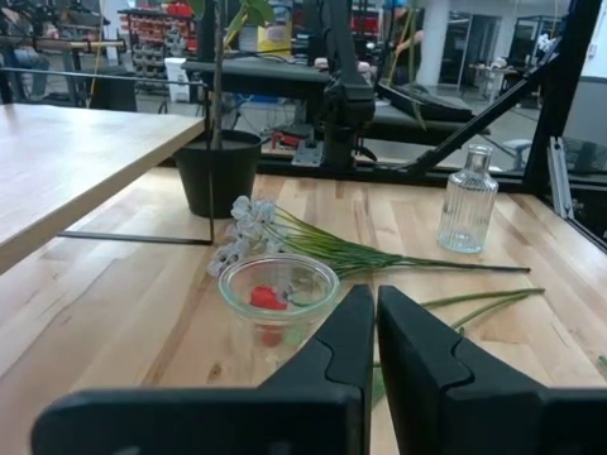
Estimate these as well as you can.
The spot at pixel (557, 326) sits 14 in from the camera.
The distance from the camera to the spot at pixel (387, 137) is 37 in.
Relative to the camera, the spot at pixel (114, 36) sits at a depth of 134 in.
